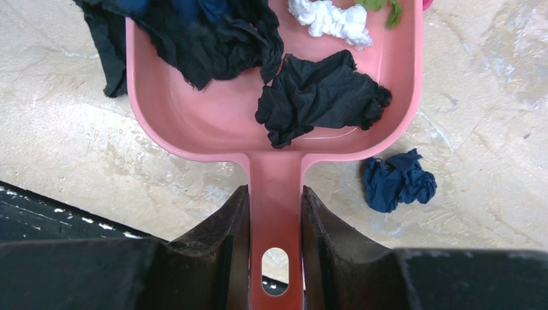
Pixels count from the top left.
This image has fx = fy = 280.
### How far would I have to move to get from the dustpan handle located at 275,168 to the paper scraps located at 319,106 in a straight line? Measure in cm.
4 centimeters

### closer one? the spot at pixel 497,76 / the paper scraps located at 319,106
the paper scraps located at 319,106

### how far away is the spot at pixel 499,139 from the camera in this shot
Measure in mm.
219 millimeters

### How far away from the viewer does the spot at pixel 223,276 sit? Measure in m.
0.07 meters

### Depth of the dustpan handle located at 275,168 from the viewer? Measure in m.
0.13 meters

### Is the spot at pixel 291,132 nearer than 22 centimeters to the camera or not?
yep

